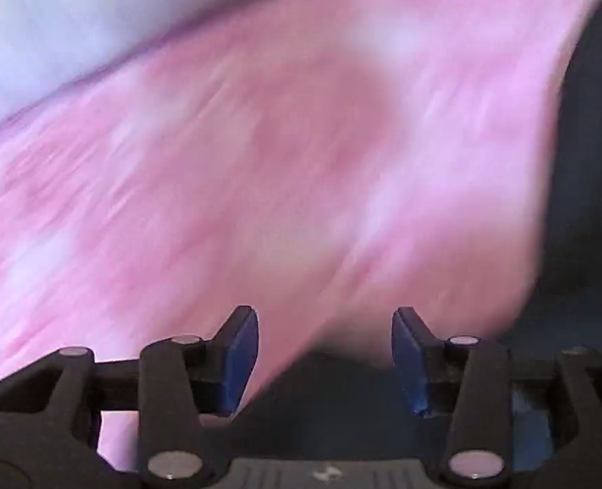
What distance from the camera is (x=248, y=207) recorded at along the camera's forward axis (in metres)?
0.274

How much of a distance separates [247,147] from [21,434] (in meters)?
0.243

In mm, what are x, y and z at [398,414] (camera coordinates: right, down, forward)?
(39, 70, 199)

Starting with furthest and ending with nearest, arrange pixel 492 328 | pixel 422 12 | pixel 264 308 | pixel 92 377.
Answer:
pixel 422 12, pixel 264 308, pixel 492 328, pixel 92 377

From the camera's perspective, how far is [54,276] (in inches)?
11.90

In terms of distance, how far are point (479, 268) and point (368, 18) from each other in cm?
18.5

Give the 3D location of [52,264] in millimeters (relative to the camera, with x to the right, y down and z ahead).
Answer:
(-161, 15, 307)

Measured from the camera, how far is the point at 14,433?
6.5 cm

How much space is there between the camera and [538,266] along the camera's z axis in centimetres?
20.3

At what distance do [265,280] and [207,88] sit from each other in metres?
0.150

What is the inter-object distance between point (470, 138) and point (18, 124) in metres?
0.368

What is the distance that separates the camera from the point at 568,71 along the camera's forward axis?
230 millimetres

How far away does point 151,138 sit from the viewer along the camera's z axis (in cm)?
32.5

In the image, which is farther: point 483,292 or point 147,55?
point 147,55

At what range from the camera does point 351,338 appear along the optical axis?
8.78 inches

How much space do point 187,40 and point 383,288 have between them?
0.250m

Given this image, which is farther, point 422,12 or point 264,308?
point 422,12

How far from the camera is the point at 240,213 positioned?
0.274 metres

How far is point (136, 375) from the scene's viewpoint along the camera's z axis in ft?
0.323

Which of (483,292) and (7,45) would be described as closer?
(483,292)

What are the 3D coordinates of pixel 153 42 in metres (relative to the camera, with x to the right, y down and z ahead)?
(-0.119, -0.158, 0.374)

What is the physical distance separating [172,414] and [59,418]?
0.064 feet

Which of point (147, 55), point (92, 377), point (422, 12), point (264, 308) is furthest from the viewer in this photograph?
point (147, 55)
